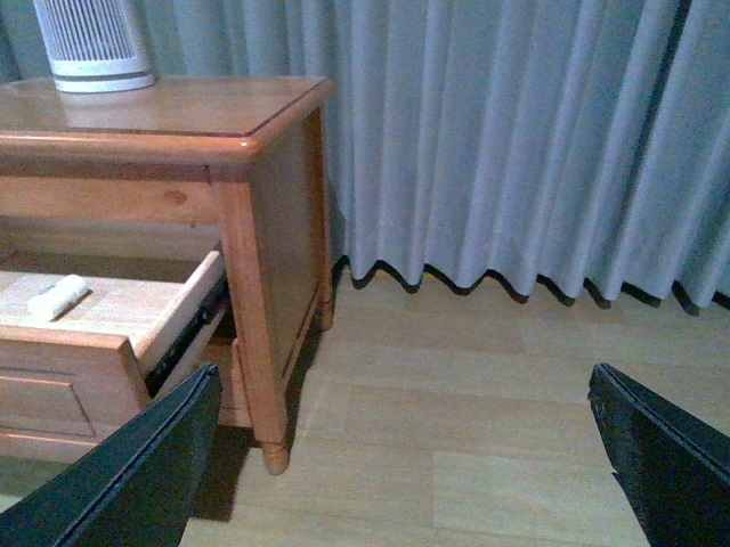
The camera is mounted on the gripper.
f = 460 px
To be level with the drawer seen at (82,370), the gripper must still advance 0.170 meters.
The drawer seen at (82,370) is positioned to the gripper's left.
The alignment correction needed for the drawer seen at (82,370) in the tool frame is 0.211 meters to the left and 0.149 meters down.
